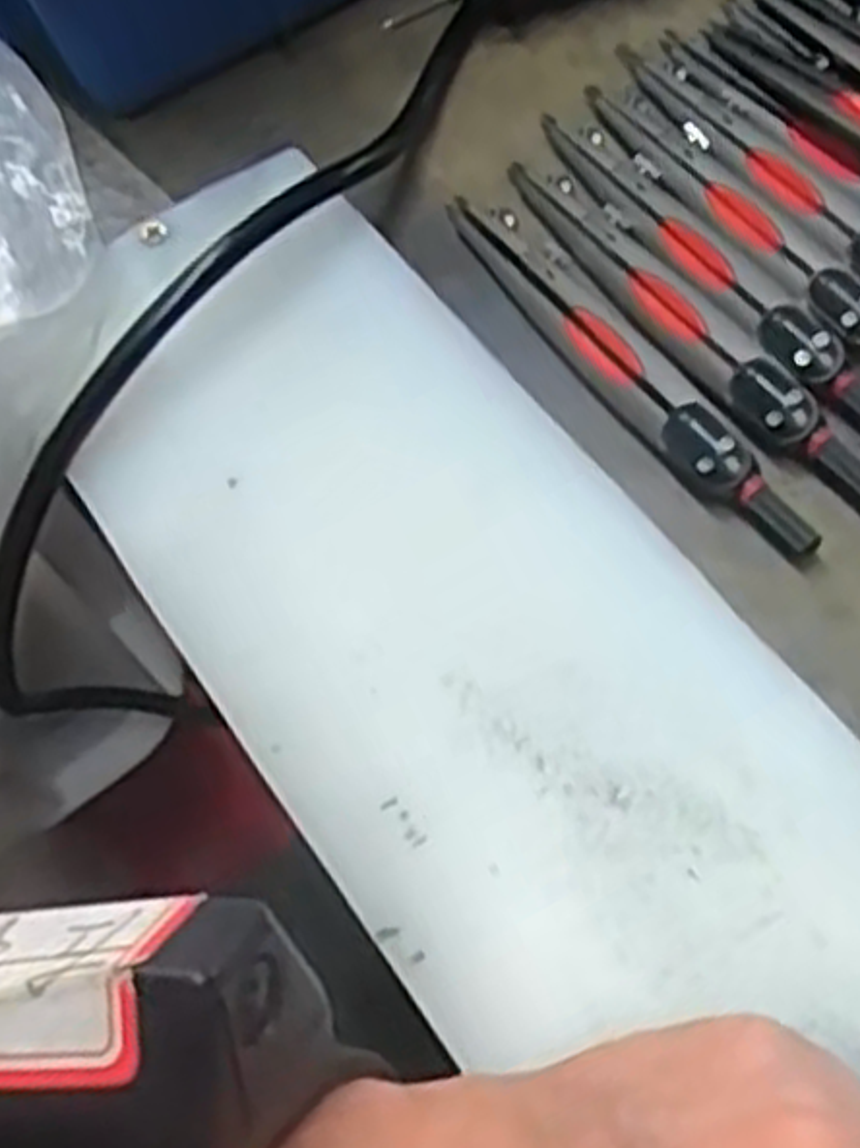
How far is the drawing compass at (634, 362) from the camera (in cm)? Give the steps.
Opposite edges: (454, 203), (809, 558)
Real size: about 11.6 cm
Size in the image = sqrt((809 - 454)^2 + (558 - 203)^2) = 502 px
Focal length: about 1380 px
Depth = focal length * real size / size in the image = 1380 * 11.6 / 502 = 31.9 cm
